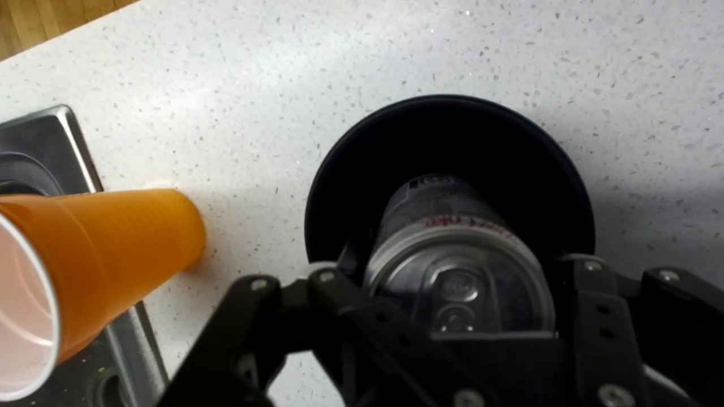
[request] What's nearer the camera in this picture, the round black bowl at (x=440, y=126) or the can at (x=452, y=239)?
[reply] The can
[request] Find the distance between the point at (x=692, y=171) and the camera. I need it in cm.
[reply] Around 20.2 cm
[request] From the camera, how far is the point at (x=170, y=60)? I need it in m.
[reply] Around 0.260 m
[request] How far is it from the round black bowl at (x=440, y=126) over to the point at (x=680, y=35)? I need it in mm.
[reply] Around 128 mm
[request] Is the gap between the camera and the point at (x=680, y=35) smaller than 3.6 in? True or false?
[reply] False
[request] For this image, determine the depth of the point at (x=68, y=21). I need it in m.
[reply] Around 1.366 m
